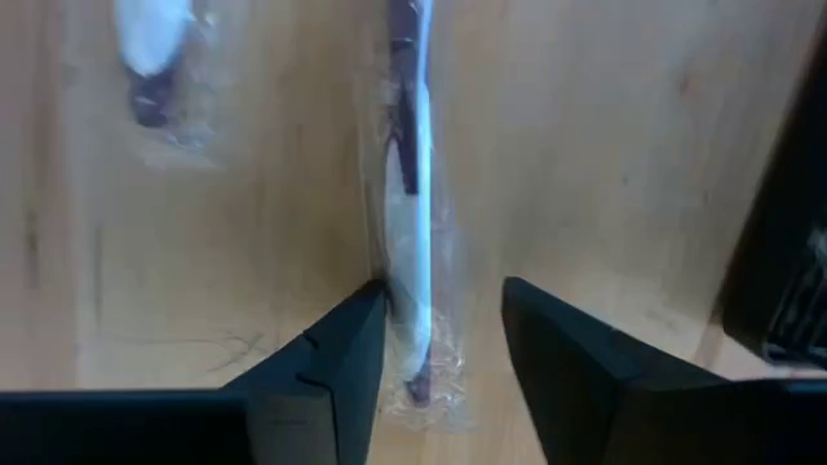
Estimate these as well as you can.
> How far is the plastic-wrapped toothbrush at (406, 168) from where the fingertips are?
37 millimeters
